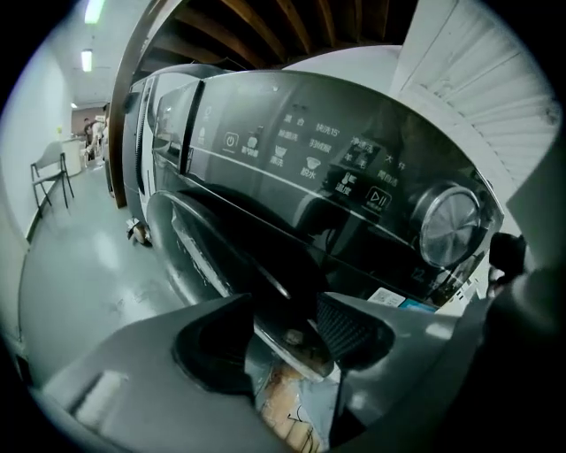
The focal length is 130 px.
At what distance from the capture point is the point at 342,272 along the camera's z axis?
111 millimetres

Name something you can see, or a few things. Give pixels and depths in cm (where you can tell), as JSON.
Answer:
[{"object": "control panel", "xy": [300, 150], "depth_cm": 8.8}, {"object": "dark round door", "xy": [221, 256]}, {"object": "chrome knob", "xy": [451, 225]}, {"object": "silvery door handle", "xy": [296, 341]}]

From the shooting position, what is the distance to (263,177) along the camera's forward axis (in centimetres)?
10.7

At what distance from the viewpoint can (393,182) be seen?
0.073 m

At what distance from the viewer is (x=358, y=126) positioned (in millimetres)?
68

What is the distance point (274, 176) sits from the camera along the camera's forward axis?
0.337 ft

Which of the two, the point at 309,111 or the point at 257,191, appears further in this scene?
the point at 257,191

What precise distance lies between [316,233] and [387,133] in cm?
9.0

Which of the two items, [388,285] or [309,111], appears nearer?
[309,111]

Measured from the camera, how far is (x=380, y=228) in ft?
0.284

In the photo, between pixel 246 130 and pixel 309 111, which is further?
pixel 246 130

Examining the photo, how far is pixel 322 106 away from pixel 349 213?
3.11 inches

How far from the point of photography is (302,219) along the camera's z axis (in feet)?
0.354

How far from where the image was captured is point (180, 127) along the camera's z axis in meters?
0.125

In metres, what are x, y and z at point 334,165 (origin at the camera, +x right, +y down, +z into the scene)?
(0.035, -0.043, 0.083)

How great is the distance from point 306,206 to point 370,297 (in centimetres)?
11.1

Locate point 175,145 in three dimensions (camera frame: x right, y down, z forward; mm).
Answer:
(-154, -116, 140)
